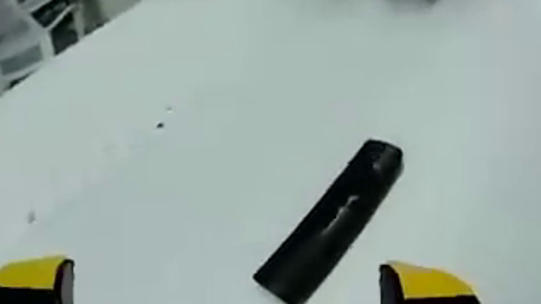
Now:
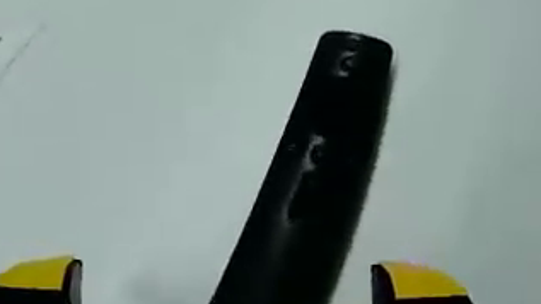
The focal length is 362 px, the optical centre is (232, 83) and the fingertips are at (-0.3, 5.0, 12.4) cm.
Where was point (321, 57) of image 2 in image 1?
[362, 153]
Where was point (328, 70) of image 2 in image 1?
[366, 161]
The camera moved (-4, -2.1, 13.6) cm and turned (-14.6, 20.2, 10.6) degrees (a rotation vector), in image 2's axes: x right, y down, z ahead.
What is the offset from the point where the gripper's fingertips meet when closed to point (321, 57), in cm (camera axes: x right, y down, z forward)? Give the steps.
Same point in image 1: (362, 153)
Lens distortion: too large to triangulate
Depth ≈ 16.8 cm
Right of the camera = (x − centre x) × depth / focal length = (321 − 232) × 16.8 / 362 = 4.1 cm
Down from the camera = (y − centre y) × depth / focal length = (57 − 83) × 16.8 / 362 = -1.2 cm
Offset = (right, down, depth) − fingertips = (4.1, -1.2, 16.8) − (-0.3, 5.0, 12.4) = (4.4, -6.2, 4.4) cm
Between the fingers? no
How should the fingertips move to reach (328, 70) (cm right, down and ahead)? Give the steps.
Same point in image 1: (366, 161)
Lens distortion: too large to triangulate
Depth ≈ 16.1 cm
Right of the camera = (x − centre x) × depth / focal length = (328 − 232) × 16.1 / 362 = 4.3 cm
Down from the camera = (y − centre y) × depth / focal length = (70 − 83) × 16.1 / 362 = -0.6 cm
Offset = (right, down, depth) − fingertips = (4.3, -0.6, 16.1) − (-0.3, 5.0, 12.4) = (4.6, -5.6, 3.7) cm
Between the fingers? no
